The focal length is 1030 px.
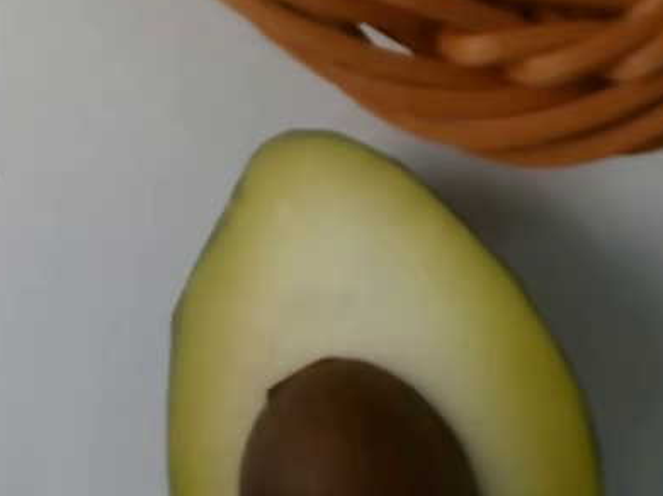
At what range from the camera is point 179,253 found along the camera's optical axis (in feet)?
0.594

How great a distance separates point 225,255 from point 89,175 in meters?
0.036

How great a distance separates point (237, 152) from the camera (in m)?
0.176

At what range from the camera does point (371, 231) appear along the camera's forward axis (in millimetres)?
148

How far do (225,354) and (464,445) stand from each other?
0.039m

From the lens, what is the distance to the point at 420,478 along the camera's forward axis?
0.462 ft

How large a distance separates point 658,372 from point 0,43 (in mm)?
125

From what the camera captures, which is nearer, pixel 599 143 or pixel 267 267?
pixel 599 143

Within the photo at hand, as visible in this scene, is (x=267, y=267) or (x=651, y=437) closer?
(x=267, y=267)

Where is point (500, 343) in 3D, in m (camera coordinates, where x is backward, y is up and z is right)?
(-0.143, -0.013, 0.023)

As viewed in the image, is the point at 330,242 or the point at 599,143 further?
the point at 330,242

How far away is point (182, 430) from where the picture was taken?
162 mm

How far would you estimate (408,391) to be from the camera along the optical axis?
0.147m

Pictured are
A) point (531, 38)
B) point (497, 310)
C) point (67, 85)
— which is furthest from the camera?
point (67, 85)

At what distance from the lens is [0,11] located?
0.568 ft

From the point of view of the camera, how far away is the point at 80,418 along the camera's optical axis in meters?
0.191

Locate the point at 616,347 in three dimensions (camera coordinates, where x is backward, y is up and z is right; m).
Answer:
(-0.179, -0.017, 0.049)

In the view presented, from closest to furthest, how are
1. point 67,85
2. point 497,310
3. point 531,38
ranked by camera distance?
point 531,38 < point 497,310 < point 67,85

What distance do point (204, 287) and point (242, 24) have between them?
44 mm

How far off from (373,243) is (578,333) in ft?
0.164

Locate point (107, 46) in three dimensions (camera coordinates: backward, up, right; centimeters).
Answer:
(-17.3, 3.4, -3.7)

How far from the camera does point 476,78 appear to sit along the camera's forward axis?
0.104 m
